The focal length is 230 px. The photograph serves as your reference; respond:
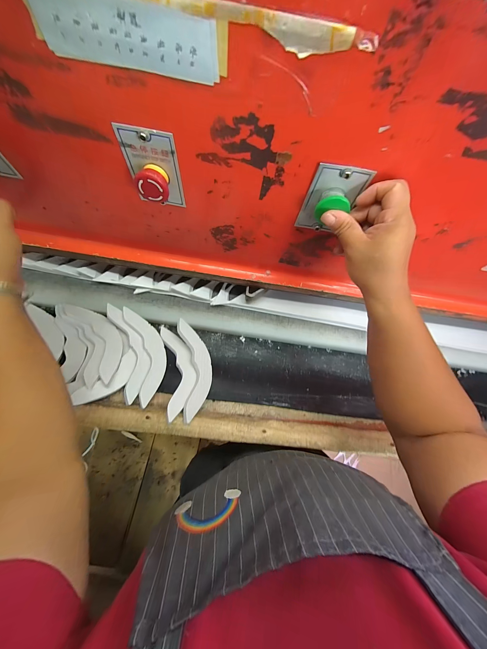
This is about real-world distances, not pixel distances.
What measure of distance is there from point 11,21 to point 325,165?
0.27 meters

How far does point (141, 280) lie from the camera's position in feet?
1.54

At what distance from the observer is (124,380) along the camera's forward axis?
41.7cm

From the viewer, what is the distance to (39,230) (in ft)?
1.28

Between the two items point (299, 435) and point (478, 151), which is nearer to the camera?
point (478, 151)

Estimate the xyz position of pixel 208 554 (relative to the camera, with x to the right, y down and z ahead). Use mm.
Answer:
(-28, 180, 179)

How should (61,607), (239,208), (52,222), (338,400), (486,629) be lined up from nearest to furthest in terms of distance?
(486,629) < (61,607) < (239,208) < (52,222) < (338,400)

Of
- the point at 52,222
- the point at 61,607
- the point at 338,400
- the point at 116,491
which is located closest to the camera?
the point at 61,607

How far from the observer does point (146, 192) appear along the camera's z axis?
26.9cm

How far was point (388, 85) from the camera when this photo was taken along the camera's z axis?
17.8 centimetres

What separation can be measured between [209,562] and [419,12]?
0.40 metres

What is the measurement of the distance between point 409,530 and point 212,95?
0.39m

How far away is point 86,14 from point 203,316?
14.86 inches

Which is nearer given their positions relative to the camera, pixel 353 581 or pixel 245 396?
pixel 353 581

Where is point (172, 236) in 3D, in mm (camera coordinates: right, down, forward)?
(-116, -144, 375)

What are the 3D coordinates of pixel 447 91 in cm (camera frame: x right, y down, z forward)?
(15.8, -18.0, 17.6)

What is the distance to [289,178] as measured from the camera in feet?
0.85

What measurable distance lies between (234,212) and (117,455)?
1.29 meters

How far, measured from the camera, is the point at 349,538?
16.4cm

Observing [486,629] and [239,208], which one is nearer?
[486,629]

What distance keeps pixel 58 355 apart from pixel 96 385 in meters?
0.11

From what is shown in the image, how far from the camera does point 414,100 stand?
0.18m

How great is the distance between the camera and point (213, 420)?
0.41 m
